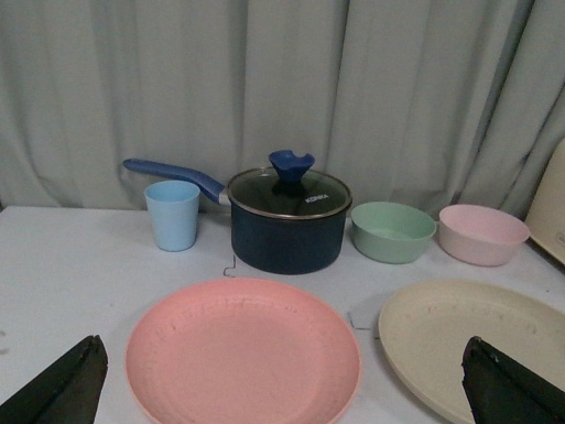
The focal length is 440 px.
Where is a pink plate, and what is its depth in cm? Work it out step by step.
Location: (243, 365)
Endpoints: (126, 366), (360, 366)
Apparent size = 360 − 126 = 234 px
Actual size ≈ 21.7 cm
Distance from the camera = focal length × actual size ÷ apparent size = 440 × 21.7 ÷ 234 = 40.8 cm
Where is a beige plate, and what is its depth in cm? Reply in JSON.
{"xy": [430, 318], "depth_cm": 50.3}
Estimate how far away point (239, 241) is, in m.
0.602
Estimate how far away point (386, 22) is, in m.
0.541
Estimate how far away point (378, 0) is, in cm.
52.4
